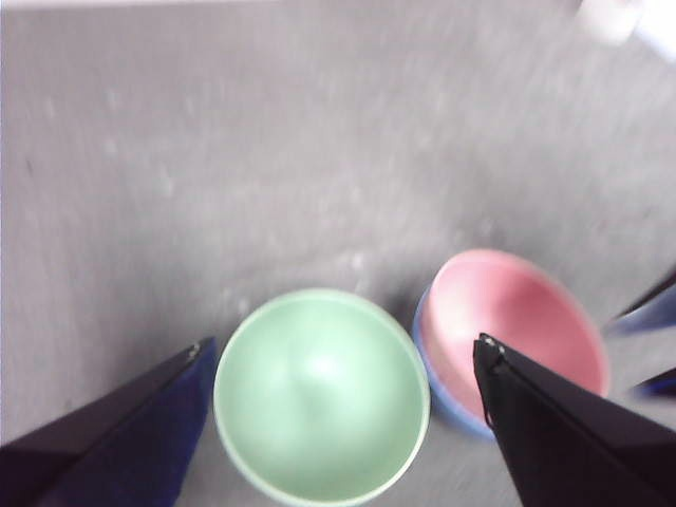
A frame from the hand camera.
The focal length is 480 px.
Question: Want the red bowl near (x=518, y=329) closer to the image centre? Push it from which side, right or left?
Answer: Right

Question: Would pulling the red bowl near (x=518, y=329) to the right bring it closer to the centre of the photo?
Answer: No

